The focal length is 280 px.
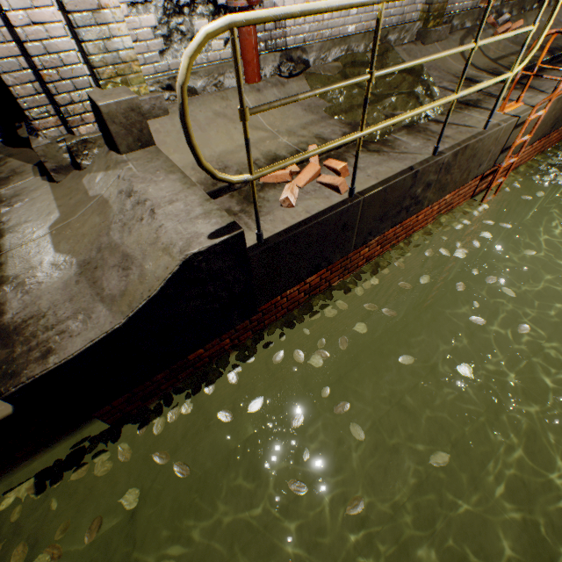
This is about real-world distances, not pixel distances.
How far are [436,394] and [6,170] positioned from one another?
8279mm

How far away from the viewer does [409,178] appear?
9.45 ft

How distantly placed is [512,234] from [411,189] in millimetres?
7642

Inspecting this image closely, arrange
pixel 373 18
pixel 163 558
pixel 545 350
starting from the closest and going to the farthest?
pixel 373 18 → pixel 163 558 → pixel 545 350

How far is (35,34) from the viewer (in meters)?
2.30

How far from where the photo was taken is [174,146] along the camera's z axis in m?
2.94

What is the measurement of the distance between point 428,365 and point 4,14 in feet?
26.5

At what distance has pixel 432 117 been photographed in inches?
146

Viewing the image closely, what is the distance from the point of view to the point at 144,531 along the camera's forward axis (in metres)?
4.35

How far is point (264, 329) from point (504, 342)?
700 centimetres

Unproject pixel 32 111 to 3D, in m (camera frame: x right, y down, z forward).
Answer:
(-2.36, -1.60, 2.67)

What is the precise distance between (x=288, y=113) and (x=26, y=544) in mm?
4621

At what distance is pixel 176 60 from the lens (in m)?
3.04

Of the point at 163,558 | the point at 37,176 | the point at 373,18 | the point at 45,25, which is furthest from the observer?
the point at 163,558

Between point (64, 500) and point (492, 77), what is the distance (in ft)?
26.5

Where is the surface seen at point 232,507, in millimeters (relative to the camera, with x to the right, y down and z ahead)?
(-839, 3891, 4836)

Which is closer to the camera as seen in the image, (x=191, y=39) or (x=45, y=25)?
(x=45, y=25)

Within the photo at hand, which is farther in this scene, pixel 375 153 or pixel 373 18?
pixel 373 18

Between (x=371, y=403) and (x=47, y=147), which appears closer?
(x=47, y=147)

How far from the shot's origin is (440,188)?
3.47 metres

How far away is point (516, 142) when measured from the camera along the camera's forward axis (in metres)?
3.74

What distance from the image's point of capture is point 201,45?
4.05 feet

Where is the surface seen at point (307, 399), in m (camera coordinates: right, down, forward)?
(0.53, 2.33, 5.54)
